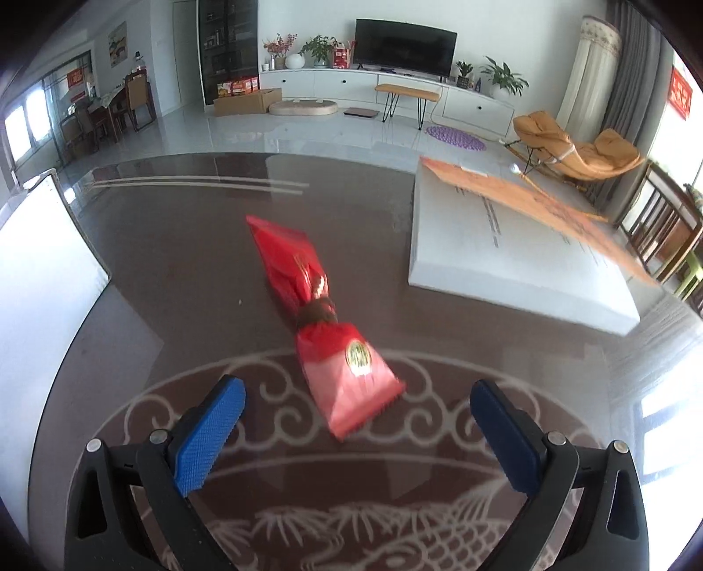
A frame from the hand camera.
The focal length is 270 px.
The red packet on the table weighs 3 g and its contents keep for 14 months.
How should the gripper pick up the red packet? Gently, around its narrow middle.
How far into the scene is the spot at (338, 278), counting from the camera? About 14.7 centimetres
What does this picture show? A gripper with blue pads is open over a dark patterned table where a red wrapped packet lies, with a living room behind it.
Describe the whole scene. A small red packet lies on a shiny dark table with pale decorative patterns, in front of an open two-fingered gripper. A white box-like object with an orange sheet on top sits to the right. Behind the table is a bright living room with a television on a white cabinet, potted plants and a tan lounge chair.
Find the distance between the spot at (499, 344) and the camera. About 12.8 centimetres
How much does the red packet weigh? The red packet weighs 3 g.
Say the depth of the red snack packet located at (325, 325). About 10.3 centimetres
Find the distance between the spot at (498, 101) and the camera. About 158.3 centimetres
